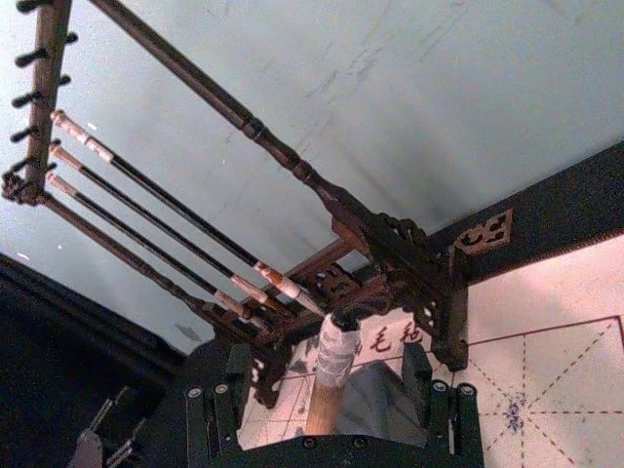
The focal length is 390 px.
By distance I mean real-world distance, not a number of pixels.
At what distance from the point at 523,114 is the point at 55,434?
102.4cm

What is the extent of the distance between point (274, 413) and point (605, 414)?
0.326 meters

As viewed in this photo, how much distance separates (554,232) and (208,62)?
314 millimetres

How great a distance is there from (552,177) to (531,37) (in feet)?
0.365

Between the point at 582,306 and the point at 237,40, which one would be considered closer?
the point at 582,306

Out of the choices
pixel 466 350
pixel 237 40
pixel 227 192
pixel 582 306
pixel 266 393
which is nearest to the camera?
pixel 582 306

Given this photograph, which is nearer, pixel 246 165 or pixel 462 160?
pixel 462 160

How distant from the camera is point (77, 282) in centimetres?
89.2

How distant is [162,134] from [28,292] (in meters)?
0.721

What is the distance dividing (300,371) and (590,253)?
0.306 m

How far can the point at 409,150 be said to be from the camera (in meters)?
0.341

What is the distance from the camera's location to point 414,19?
264 millimetres

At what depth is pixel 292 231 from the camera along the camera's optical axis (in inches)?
19.15

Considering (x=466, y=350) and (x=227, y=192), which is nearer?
(x=466, y=350)

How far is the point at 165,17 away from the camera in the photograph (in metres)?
0.325

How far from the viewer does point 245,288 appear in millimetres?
348

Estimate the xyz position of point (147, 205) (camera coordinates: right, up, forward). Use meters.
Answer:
(-0.232, 0.042, 0.549)

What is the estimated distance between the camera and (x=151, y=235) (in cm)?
61.0

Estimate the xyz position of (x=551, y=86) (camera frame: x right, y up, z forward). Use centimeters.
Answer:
(16.8, 10.3, 26.4)

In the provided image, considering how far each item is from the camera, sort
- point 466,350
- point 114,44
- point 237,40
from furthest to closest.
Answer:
point 114,44 > point 237,40 > point 466,350

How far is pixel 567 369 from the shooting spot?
20.1 centimetres

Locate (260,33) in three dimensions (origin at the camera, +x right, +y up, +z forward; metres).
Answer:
(-0.039, 0.162, 0.308)

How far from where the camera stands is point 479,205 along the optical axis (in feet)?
1.175
